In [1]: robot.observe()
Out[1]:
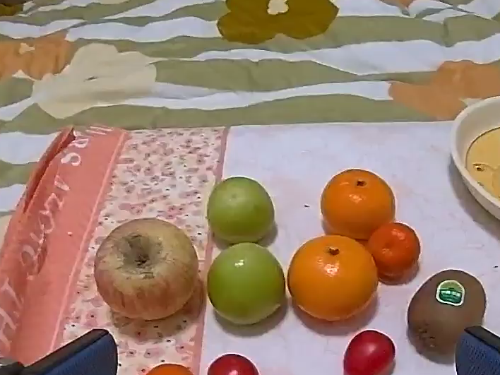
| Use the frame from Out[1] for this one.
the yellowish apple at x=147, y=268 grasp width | 0.072m |
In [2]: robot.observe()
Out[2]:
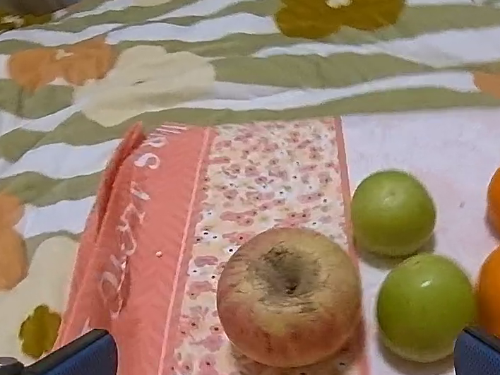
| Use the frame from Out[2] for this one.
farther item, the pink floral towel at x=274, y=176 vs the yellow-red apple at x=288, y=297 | The pink floral towel |
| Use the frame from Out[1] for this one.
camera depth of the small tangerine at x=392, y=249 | 0.373m |
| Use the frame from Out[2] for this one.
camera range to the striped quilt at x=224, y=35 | 0.981m |
